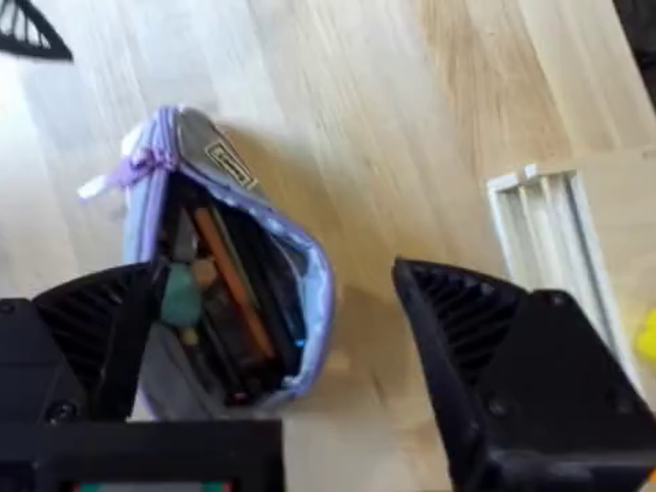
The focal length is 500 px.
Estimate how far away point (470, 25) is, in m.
0.428
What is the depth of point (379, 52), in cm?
41.5
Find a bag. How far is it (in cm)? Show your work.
Location: (186, 182)
Edge pixels: (167, 107), (261, 410)
Apparent size = √((261 - 167)² + (410 - 107)²) = 317 px
Physical size ≈ 21.2 cm
Distance = focal length × physical size / apparent size = 500 × 21.2 / 317 = 33.4 cm
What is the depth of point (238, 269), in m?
0.345
